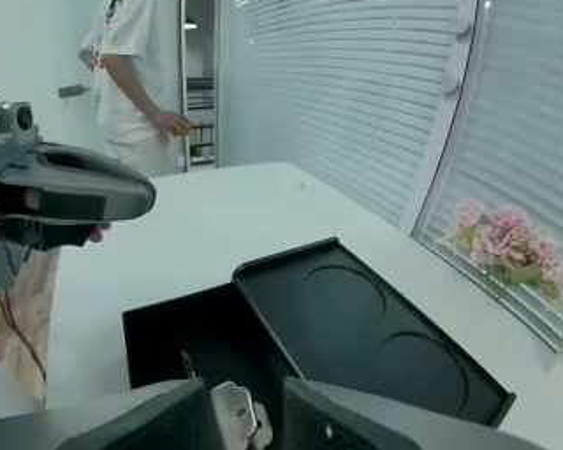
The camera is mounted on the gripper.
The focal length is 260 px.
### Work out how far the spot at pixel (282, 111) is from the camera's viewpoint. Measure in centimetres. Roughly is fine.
82 cm

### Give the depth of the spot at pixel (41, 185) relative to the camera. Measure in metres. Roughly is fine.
0.12 m

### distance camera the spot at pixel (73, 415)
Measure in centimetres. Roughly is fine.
5 cm

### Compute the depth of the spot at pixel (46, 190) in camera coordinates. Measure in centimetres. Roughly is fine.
12 cm

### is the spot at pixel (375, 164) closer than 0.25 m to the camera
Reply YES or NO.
NO

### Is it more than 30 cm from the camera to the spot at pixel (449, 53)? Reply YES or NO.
YES

